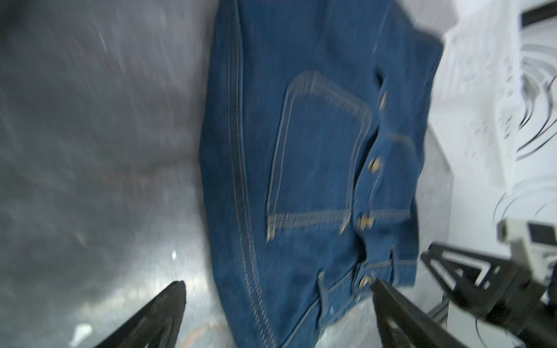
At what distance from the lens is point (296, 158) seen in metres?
0.169

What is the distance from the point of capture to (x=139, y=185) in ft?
0.399

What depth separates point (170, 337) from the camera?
0.269 feet

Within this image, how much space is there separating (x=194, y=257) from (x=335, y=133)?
0.160m

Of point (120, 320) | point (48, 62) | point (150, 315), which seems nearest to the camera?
point (150, 315)

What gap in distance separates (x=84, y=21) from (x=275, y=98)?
114mm

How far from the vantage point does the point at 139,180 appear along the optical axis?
121 millimetres

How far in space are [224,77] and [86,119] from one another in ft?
0.271

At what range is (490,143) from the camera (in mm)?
336

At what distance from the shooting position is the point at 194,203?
0.464ft

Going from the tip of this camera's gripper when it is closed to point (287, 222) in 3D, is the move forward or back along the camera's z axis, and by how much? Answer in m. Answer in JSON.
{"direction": "forward", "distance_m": 0.077}

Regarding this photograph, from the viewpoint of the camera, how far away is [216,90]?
13.8 centimetres

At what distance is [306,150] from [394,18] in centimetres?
22.0

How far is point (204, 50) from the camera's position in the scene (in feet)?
0.455

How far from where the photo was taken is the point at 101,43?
108mm

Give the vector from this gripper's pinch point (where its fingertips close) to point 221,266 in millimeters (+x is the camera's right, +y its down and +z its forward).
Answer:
(-43, 17, 58)

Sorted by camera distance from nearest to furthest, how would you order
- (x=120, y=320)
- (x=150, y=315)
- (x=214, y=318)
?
(x=150, y=315)
(x=120, y=320)
(x=214, y=318)

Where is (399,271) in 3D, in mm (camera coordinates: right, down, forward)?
(184, 137, 291)

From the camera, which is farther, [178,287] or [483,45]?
[483,45]

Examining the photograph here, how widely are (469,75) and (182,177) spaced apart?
490mm

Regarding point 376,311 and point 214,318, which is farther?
point 214,318

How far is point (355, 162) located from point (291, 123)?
0.316 feet

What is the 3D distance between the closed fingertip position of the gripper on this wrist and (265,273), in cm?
7.9

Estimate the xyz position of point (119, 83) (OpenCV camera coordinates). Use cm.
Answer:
(-9.2, -5.0, 11.4)

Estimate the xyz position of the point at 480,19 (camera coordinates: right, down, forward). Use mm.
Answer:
(386, -275, 367)

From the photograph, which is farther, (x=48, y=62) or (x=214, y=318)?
(x=214, y=318)

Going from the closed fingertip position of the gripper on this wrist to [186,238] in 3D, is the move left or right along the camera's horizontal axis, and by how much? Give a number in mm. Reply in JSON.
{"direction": "left", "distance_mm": 65}
